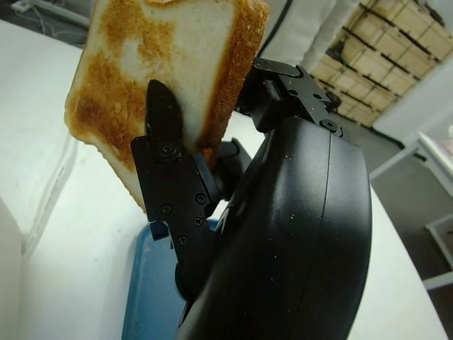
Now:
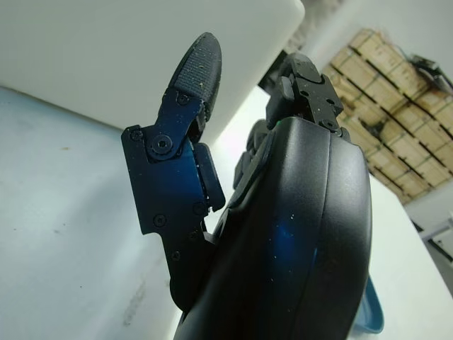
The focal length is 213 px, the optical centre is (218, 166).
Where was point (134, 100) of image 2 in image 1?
out of view
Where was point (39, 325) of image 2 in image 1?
out of view
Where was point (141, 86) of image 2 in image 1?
out of view
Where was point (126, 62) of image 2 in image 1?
out of view
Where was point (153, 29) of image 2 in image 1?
out of view
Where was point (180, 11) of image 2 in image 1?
out of view
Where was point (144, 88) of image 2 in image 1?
out of view
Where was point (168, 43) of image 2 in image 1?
out of view
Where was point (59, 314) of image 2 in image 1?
out of view
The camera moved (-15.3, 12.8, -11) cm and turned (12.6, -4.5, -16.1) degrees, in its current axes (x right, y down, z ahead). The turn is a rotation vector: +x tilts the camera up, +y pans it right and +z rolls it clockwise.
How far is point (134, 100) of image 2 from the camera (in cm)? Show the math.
Same point in image 1: out of view, so can't triangulate
Depth by eye ≈ 20.5 cm
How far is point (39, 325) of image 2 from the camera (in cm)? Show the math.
Same point in image 1: out of view, so can't triangulate
Depth by eye ≈ 12.0 cm
